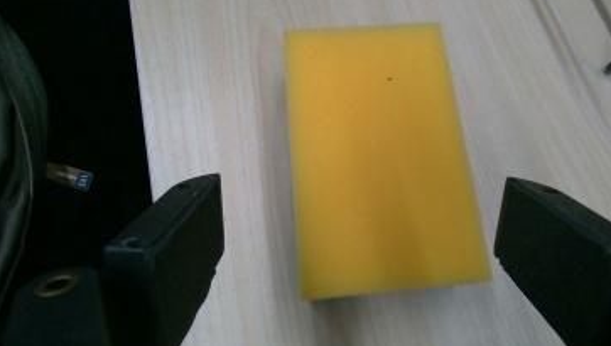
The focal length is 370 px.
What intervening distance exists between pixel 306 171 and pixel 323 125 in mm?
20

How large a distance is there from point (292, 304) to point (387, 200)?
0.063 meters

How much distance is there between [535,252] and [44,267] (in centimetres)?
29.6

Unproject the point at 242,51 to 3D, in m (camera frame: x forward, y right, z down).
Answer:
(0.192, -0.033, -0.064)

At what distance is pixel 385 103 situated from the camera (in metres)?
0.147

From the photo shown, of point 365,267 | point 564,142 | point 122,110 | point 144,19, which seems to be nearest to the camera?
point 365,267

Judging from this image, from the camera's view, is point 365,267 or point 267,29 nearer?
point 365,267

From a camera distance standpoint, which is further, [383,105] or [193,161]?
[193,161]

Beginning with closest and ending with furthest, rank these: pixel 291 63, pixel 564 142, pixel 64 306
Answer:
pixel 64 306 → pixel 291 63 → pixel 564 142

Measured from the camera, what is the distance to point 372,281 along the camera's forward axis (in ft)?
0.423

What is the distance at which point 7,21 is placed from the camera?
11.81 inches

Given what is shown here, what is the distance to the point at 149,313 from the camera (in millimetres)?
65

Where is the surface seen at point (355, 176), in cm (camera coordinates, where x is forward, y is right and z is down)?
(13.9, 1.9, 0.1)

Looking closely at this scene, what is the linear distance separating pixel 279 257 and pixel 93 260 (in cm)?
17.7

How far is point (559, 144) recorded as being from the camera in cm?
17.5

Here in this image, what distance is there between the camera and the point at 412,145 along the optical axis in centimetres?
14.2

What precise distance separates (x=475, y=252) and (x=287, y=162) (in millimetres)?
90

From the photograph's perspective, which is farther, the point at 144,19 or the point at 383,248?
the point at 144,19

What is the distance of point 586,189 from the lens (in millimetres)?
168

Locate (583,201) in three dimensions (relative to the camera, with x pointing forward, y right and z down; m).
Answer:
(0.167, 0.132, 0.014)

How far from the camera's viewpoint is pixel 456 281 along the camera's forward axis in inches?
5.06

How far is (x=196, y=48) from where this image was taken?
19.3 centimetres

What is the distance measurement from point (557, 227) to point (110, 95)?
1.041ft
